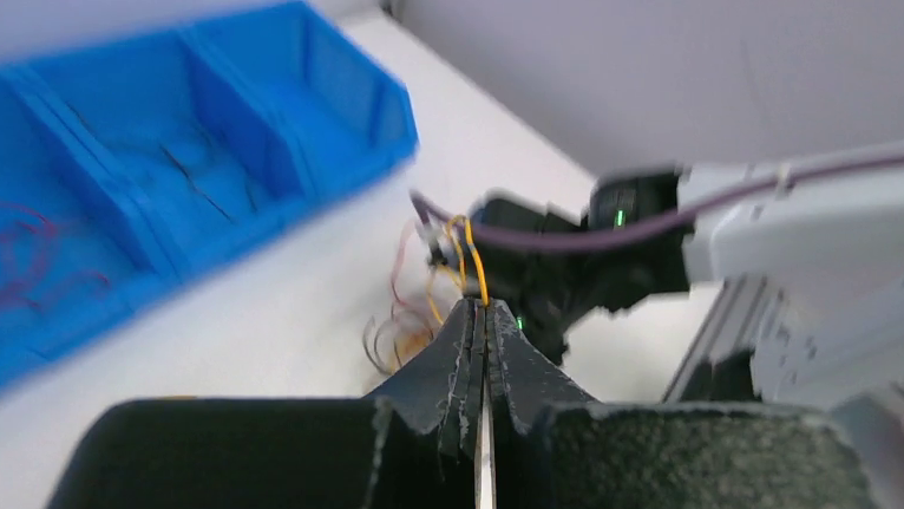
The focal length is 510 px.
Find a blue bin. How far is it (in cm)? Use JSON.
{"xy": [184, 136], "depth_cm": 60.8}
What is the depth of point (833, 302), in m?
0.720
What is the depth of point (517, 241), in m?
0.356
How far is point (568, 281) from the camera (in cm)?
36.8
